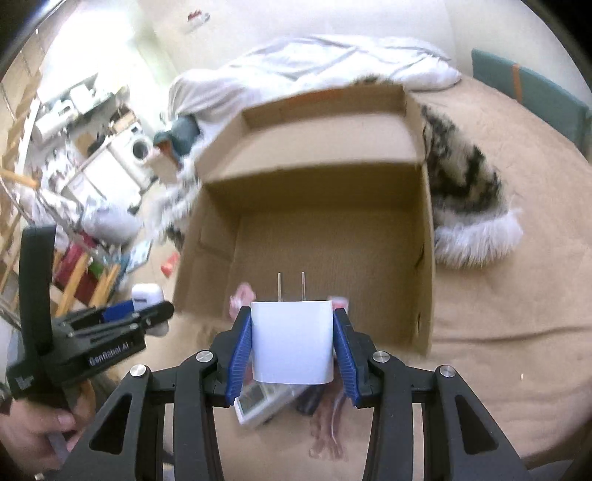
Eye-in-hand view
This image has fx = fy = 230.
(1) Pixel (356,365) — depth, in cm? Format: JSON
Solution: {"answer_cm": 7.4}
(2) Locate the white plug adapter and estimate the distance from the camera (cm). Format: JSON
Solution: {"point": [292, 340], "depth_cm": 10.5}
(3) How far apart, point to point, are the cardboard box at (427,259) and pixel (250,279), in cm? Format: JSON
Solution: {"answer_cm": 24.4}
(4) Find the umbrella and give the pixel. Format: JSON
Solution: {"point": null}
